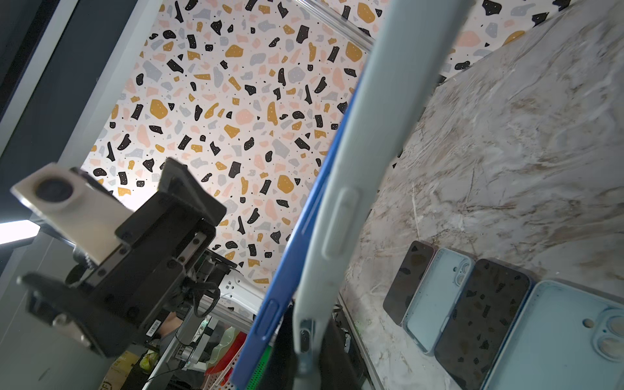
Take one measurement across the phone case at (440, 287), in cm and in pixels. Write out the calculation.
Physical size ≈ 14.9 cm
Edges: (415, 341), (457, 252)
Apparent size = √((457 - 415)² + (341 - 252)²) = 98 px
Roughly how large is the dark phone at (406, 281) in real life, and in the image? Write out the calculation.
Physical size ≈ 14.6 cm
Edges: (390, 316), (425, 244)
Apparent size = √((425 - 390)² + (316 - 244)²) = 80 px
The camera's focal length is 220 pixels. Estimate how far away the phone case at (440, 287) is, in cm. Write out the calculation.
Depth = focal length × physical size / apparent size = 220 × 14.9 / 98 = 33.4 cm
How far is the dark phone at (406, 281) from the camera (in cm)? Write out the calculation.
Depth = focal length × physical size / apparent size = 220 × 14.6 / 80 = 40.1 cm
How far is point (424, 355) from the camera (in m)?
0.325
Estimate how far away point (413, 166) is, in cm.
62.4
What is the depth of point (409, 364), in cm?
33.9
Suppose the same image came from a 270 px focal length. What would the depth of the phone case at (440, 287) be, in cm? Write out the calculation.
Depth = focal length × physical size / apparent size = 270 × 14.9 / 98 = 41.1 cm
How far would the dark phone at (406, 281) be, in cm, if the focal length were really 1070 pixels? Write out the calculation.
Depth = focal length × physical size / apparent size = 1070 × 14.6 / 80 = 195.3 cm
